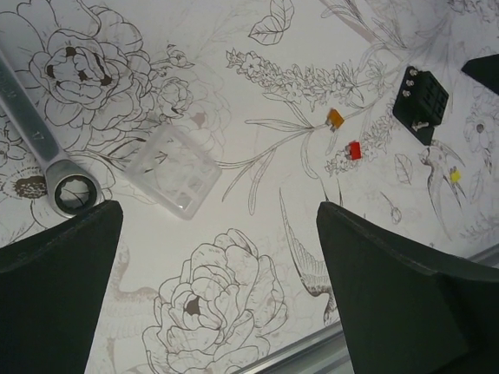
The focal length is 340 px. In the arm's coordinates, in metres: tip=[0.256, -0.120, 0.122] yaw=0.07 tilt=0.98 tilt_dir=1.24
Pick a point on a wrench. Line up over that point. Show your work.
Wrench: pixel (66, 176)
Going straight down, the gripper lands at: (132, 190)
Offset right in the image ≈ -0.046 m
Offset up in the image ≈ 0.011 m
Image right, in the arm's axes = (cos(yaw), sin(yaw)) = (cos(0.07), sin(0.07)) = (0.998, 0.070)
Image up, in the arm's axes = (-sin(yaw), cos(yaw)) = (-0.070, 0.998)
Move = offset right * image right + offset up * image up = -0.046 * (0.998, 0.070) + 0.011 * (-0.070, 0.998) = (-0.047, 0.008) m
Goal = tip + move = (0.256, -0.120) + (-0.047, 0.008) = (0.209, -0.112) m
Length of the move = sqrt((-0.047)^2 + 0.008^2) = 0.048 m
Lined up already (within 0.02 m)? 0.048 >= 0.02, so no
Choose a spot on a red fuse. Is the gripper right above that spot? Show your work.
Red fuse: pixel (355, 154)
Going straight down, the gripper lands at: (132, 190)
Offset right in the image ≈ 0.246 m
Offset up in the image ≈ 0.029 m
Image right, in the arm's axes = (cos(yaw), sin(yaw)) = (cos(0.07), sin(0.07)) = (0.998, 0.070)
Image up, in the arm's axes = (-sin(yaw), cos(yaw)) = (-0.070, 0.998)
Move = offset right * image right + offset up * image up = 0.246 * (0.998, 0.070) + 0.029 * (-0.070, 0.998) = (0.243, 0.046) m
Goal = tip + move = (0.256, -0.120) + (0.243, 0.046) = (0.499, -0.074) m
Length of the move = sqrt(0.243^2 + 0.046^2) = 0.247 m
Lined up (within 0.02 m)? 0.247 >= 0.02, so no
